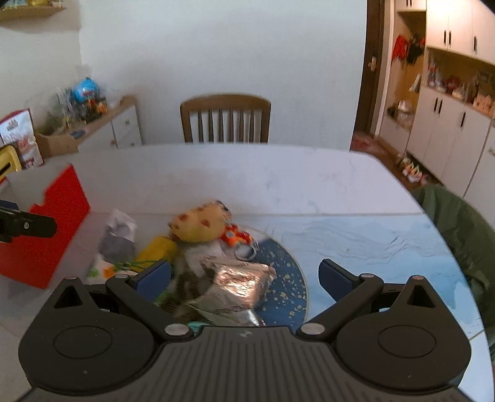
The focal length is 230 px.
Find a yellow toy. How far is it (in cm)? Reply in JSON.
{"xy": [203, 224], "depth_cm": 30.8}
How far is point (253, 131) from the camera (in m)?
1.142
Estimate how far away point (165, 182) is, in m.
0.487
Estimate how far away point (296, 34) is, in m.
0.944
